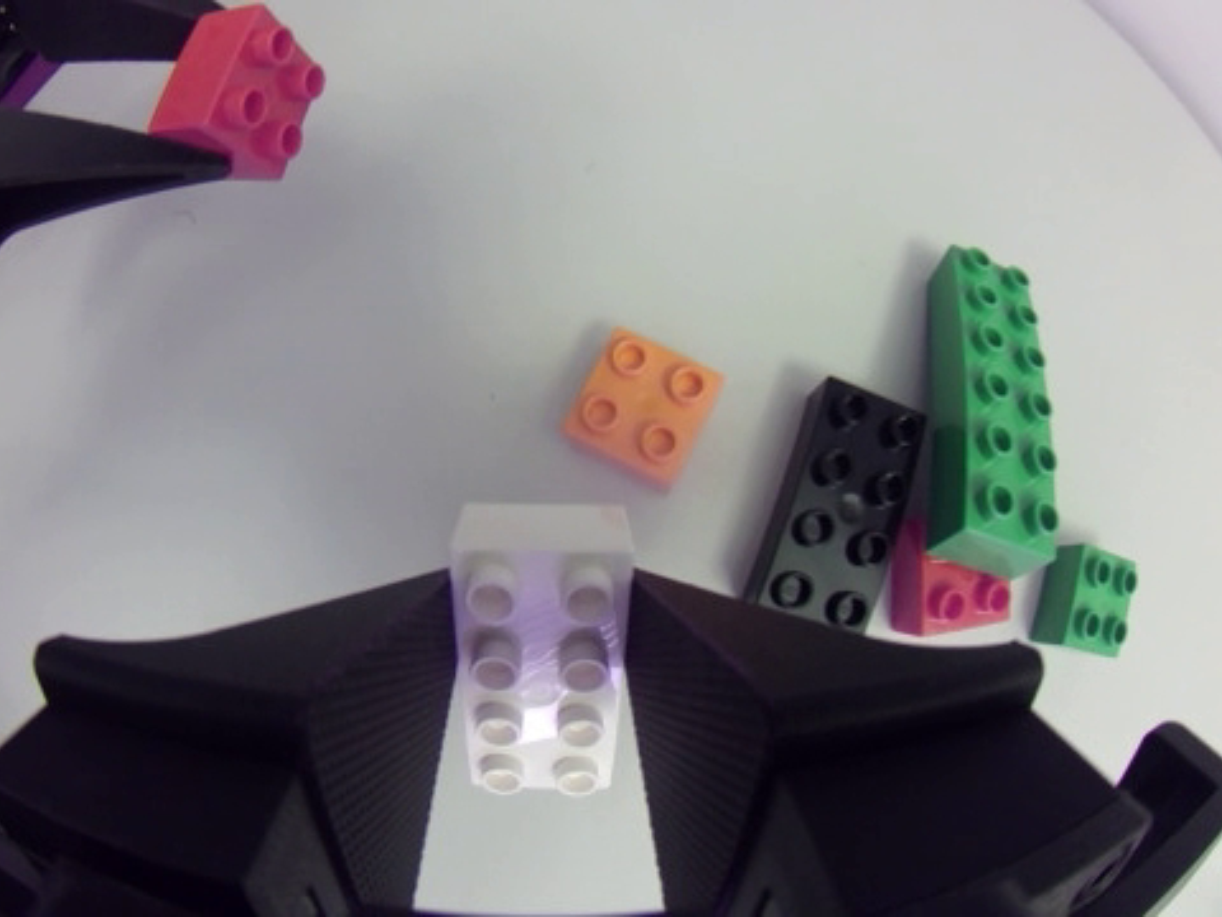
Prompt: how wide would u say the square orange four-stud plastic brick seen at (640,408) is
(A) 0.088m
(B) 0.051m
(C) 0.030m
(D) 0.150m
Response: C

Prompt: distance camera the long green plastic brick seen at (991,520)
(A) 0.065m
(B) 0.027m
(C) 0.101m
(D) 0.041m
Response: C

